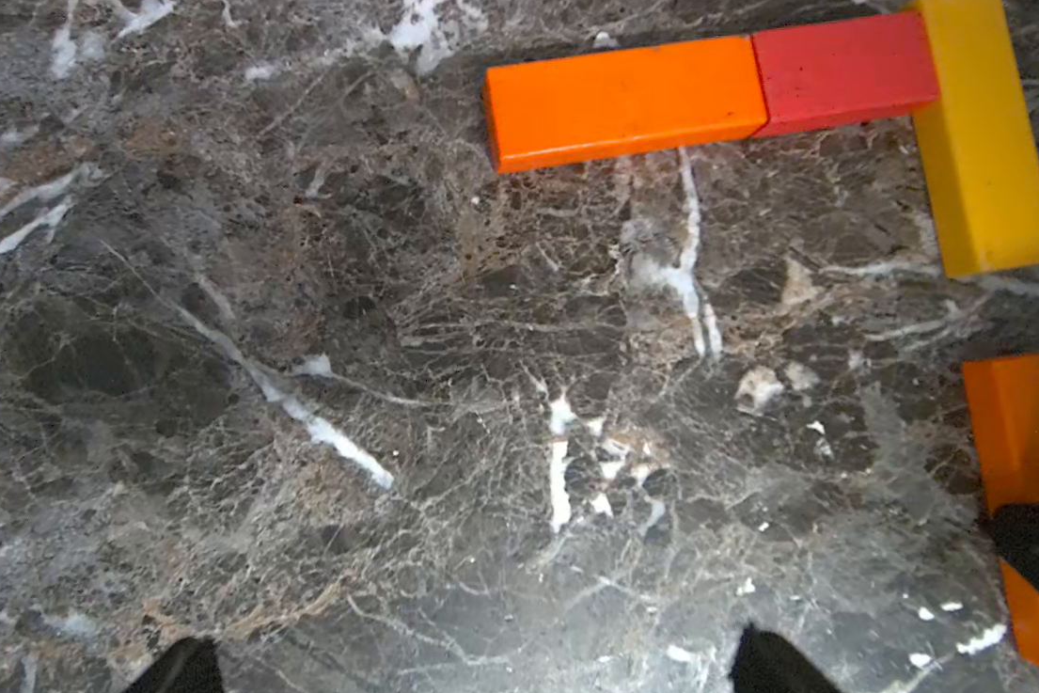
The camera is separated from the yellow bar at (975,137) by 8.2 inches.
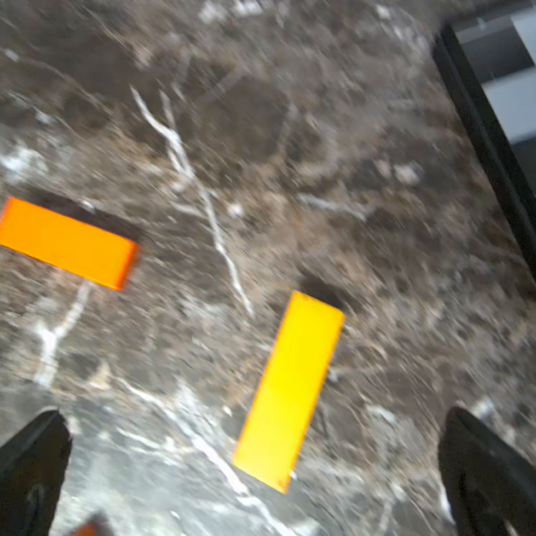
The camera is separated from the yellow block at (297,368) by 7.9 inches.
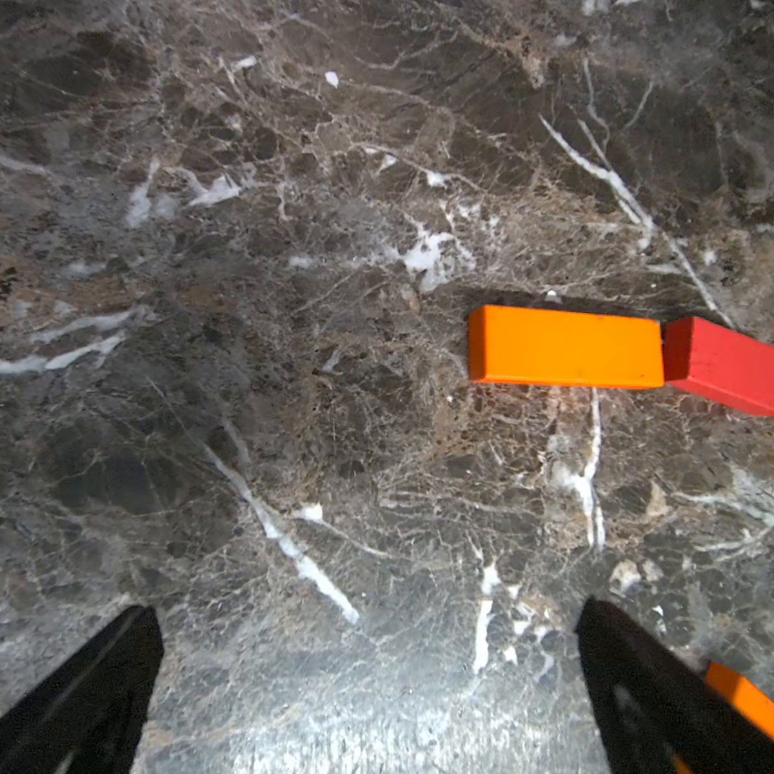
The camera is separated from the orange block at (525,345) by 7.1 inches.
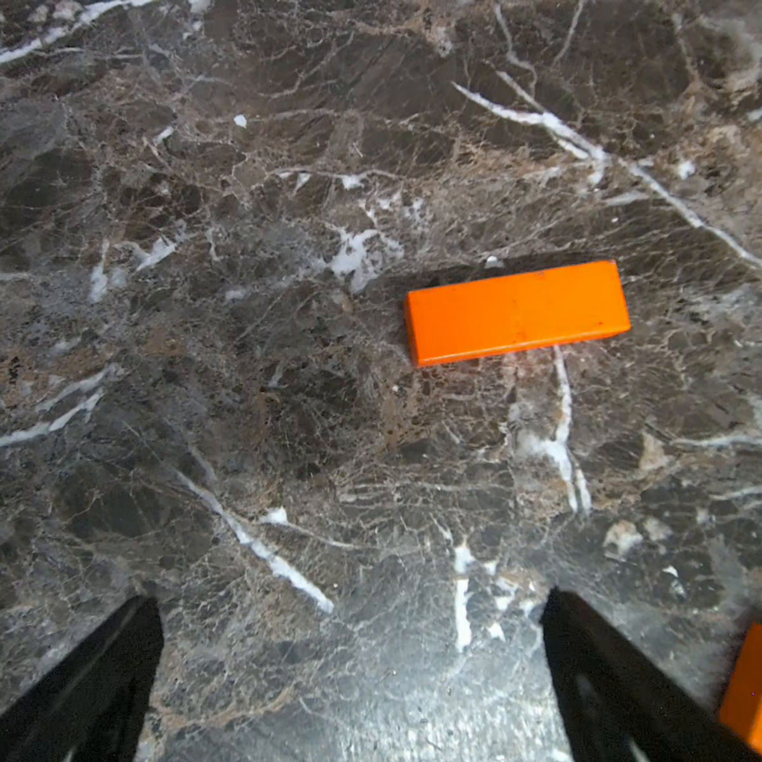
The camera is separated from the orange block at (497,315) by 6.9 inches.
